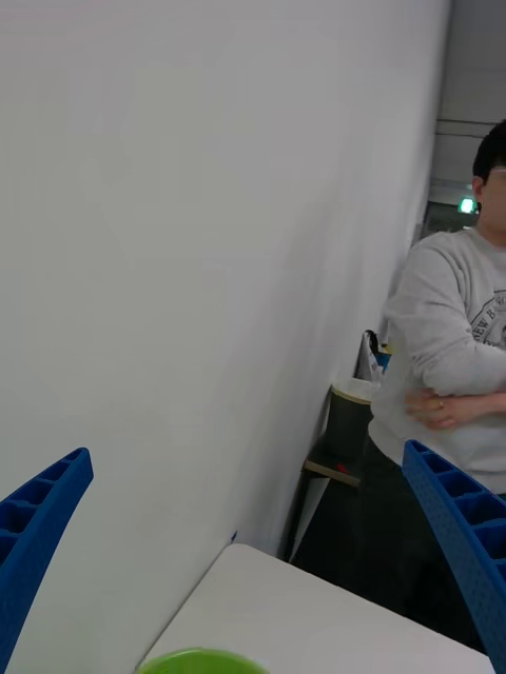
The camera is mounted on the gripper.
How far off is the spot at [333, 68] from the spot at [405, 145]?
[1] 1146 mm [2] 575 mm
Answer: 1
Which is closer: the spot at [270, 352], the spot at [166, 472]?
[1] the spot at [270, 352] [2] the spot at [166, 472]
Answer: 2
For this image, determine the depth of the spot at [124, 55].
[1] 55 mm [2] 283 mm [3] 95 mm [4] 164 mm
Answer: 2
What's the depth to the spot at [405, 145]?
[1] 773 mm [2] 1138 mm [3] 1676 mm [4] 2467 mm
Answer: 3
Say the depth of the spot at [194, 52].
[1] 186 mm [2] 99 mm [3] 52 mm [4] 350 mm
Answer: 4
